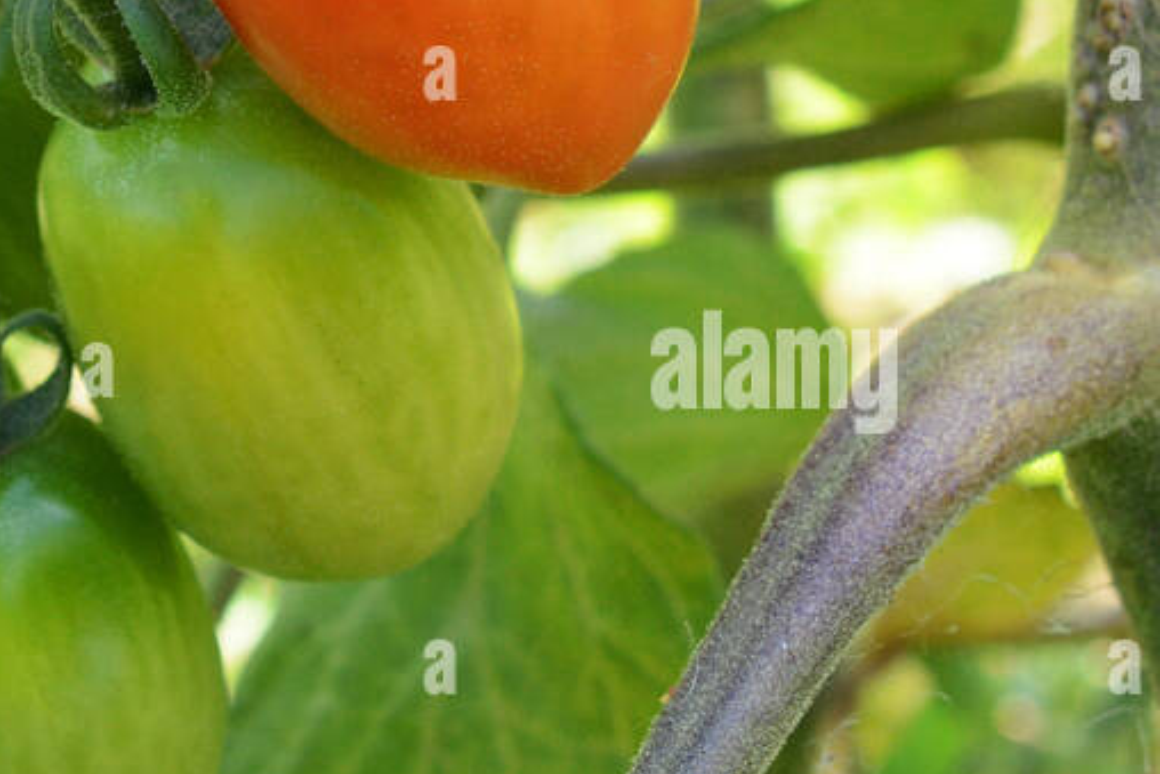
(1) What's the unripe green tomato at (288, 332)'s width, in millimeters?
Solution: ~33 millimeters
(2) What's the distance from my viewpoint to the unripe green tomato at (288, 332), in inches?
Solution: ~13.2 inches
